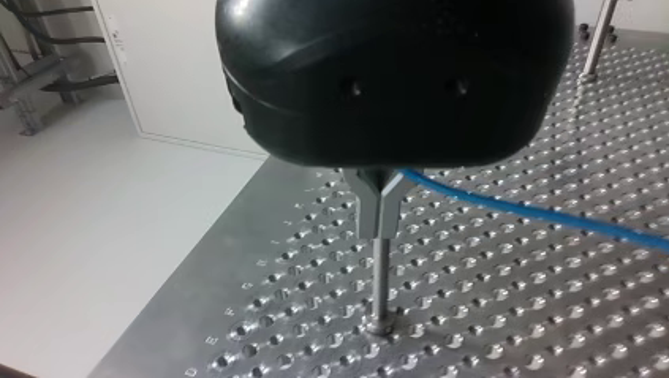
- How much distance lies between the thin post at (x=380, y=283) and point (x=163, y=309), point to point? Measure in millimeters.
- Roughly 129 millimeters in a straight line.
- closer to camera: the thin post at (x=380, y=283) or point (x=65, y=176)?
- Should be the thin post at (x=380, y=283).
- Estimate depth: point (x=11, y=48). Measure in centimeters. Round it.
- 179 centimeters.
